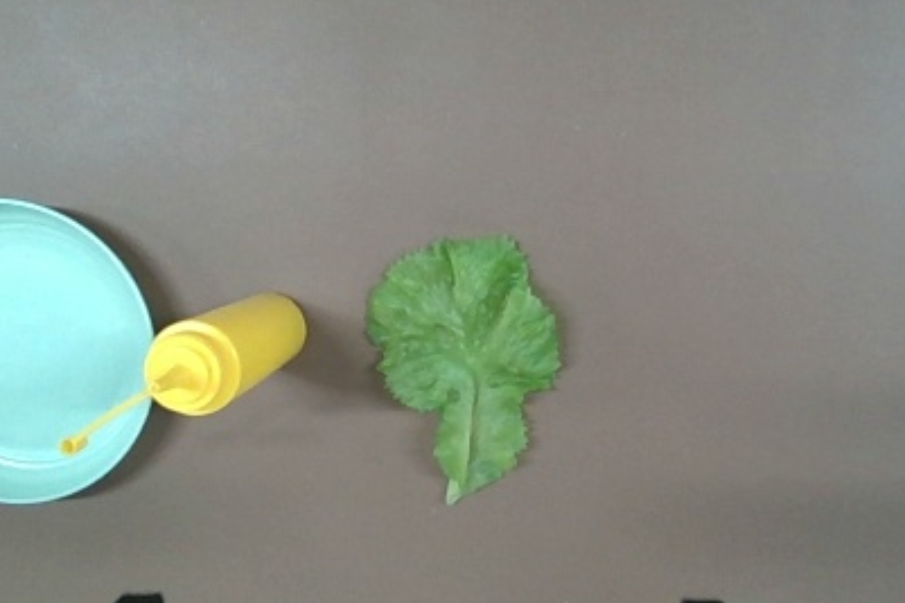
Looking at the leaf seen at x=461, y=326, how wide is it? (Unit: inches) The breadth of the leaf seen at x=461, y=326 is about 4.4 in.
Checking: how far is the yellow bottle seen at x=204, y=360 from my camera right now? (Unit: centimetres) The yellow bottle seen at x=204, y=360 appears at a camera distance of 41.7 cm.
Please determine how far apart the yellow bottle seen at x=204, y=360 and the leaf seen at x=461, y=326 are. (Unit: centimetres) Going straight from the yellow bottle seen at x=204, y=360 to the leaf seen at x=461, y=326 covers 17.5 cm.
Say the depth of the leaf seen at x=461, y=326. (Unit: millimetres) Relative to the camera, the leaf seen at x=461, y=326 sits at a depth of 545 mm.
